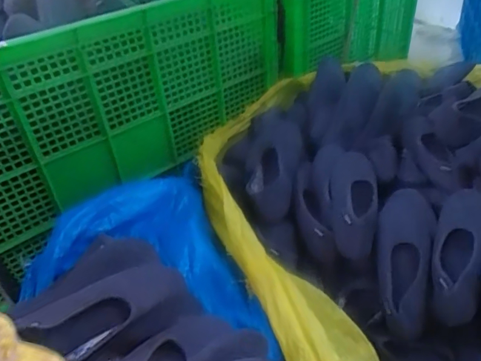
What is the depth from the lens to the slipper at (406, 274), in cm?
88.5
